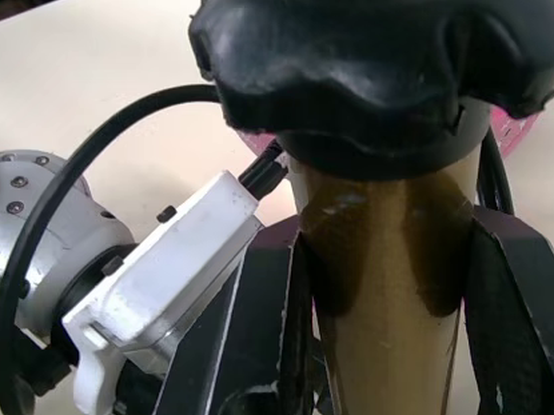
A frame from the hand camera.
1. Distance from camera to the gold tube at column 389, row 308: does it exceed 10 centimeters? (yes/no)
No
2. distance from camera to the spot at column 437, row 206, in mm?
72 millimeters
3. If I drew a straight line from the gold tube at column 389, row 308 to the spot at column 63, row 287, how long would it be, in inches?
5.2 inches
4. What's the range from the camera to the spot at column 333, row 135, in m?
0.062 meters
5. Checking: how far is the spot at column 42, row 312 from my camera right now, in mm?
180 millimeters
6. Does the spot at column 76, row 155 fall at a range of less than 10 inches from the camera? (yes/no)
Yes
